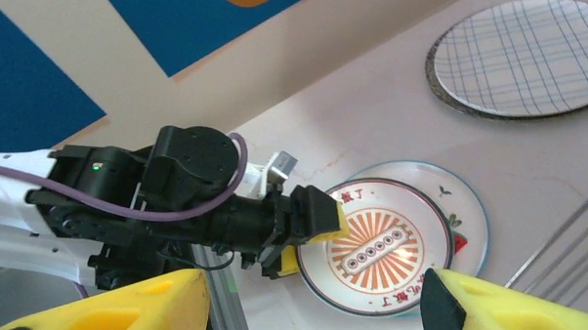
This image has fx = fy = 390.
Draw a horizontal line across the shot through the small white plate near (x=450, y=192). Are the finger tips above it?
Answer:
no
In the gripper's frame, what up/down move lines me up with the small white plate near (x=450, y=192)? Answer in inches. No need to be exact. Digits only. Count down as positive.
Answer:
8
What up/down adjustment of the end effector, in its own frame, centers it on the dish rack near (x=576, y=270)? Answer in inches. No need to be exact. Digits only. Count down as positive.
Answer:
8
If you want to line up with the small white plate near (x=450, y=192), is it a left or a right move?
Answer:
right
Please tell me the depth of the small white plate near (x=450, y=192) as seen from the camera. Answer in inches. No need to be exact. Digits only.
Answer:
19
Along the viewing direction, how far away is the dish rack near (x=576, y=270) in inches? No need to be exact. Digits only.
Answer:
15
